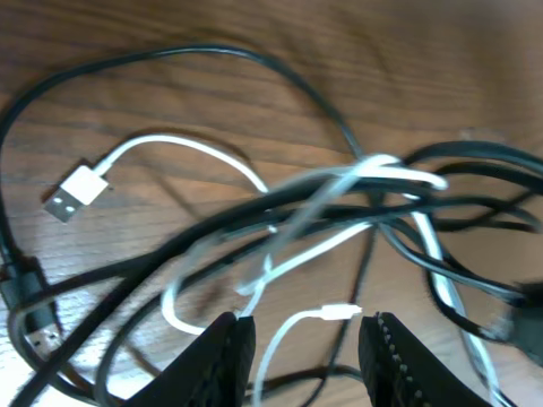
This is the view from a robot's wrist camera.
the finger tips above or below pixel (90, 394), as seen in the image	above
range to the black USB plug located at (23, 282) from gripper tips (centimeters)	14.3
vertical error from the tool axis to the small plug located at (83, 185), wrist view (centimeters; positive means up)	0.4
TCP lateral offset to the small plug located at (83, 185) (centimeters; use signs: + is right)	-10.6
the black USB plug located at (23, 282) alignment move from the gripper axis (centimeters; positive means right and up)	[-12.7, -3.1]
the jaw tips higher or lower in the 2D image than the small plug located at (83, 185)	lower
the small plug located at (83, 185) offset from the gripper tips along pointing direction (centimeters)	8.8
